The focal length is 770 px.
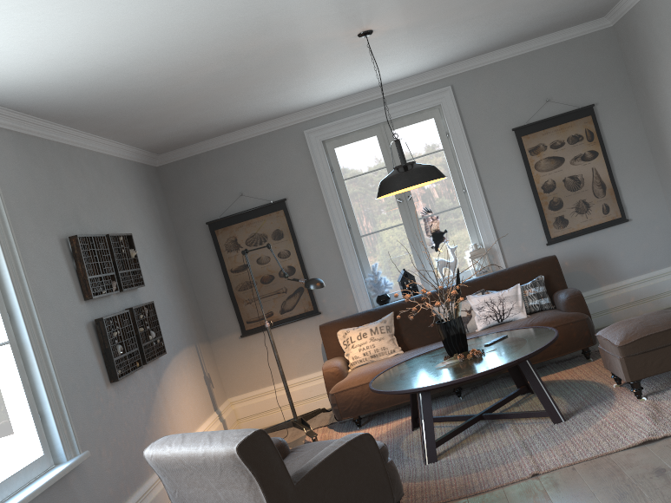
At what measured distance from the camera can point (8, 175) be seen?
4.43m

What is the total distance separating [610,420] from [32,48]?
364 centimetres

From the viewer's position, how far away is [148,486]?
16.4ft

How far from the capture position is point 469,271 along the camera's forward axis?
720 cm

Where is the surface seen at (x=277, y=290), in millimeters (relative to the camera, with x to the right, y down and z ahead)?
(-543, 362, 7268)

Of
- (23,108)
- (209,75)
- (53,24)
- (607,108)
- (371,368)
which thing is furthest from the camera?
(607,108)

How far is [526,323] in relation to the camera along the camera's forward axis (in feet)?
19.4

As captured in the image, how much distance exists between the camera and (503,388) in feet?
19.2

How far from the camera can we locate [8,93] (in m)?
4.22

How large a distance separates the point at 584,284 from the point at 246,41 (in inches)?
162

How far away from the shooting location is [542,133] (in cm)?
702

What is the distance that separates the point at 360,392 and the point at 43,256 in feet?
8.38

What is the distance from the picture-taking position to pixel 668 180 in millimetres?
6762

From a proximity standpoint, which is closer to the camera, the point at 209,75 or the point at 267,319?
the point at 209,75

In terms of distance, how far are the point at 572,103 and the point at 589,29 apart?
0.69 meters

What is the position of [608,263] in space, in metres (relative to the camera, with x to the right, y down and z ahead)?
(2.55, 0.11, 7.05)

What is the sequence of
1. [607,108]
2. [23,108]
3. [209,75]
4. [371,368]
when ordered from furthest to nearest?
[607,108] → [371,368] → [209,75] → [23,108]

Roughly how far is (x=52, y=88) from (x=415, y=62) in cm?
318

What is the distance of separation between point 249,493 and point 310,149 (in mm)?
4367

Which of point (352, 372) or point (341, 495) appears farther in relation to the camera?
point (352, 372)

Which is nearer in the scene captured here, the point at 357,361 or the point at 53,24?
the point at 53,24

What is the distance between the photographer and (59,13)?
3.34 metres

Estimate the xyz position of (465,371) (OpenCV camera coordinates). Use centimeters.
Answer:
(79, 73, 463)
